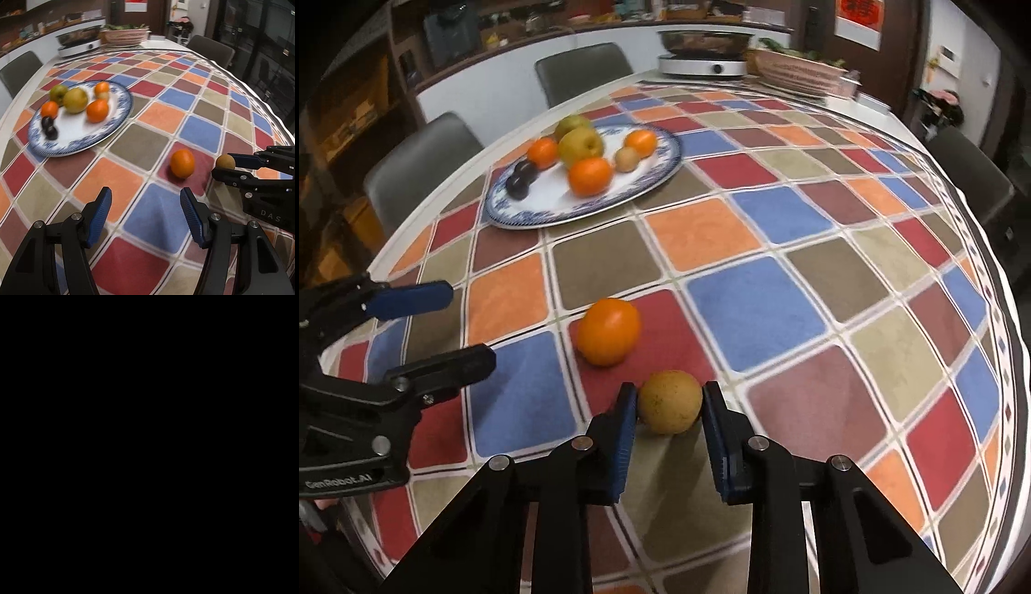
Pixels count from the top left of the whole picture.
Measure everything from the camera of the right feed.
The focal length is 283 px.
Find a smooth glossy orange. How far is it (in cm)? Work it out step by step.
Position in the image: (609, 332)
Opposite edges: (583, 359), (633, 305)
Size in the image = √((633 − 583)² + (359 − 305)²) = 74 px
Real size ≈ 3.5 cm
Distance = focal length × real size / size in the image = 283 × 3.5 / 74 = 13.4 cm
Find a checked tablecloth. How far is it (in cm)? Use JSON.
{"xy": [757, 293], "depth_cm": 16.6}
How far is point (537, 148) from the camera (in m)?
0.248
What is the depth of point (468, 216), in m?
0.243
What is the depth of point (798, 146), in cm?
28.4
